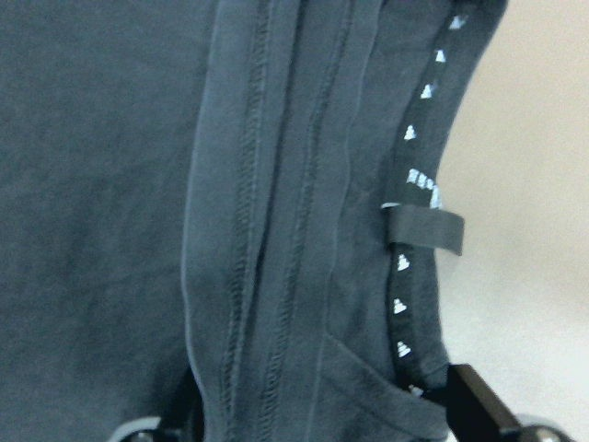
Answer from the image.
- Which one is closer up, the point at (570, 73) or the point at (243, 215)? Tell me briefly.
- The point at (243, 215), it seems.
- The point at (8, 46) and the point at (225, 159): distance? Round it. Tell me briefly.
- It's about 8cm.
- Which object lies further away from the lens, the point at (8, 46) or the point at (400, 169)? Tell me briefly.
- I'd go with the point at (400, 169).
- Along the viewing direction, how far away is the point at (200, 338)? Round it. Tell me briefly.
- It's about 14cm away.
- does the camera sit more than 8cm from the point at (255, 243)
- Yes.
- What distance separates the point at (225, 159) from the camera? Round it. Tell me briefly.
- 15cm, roughly.
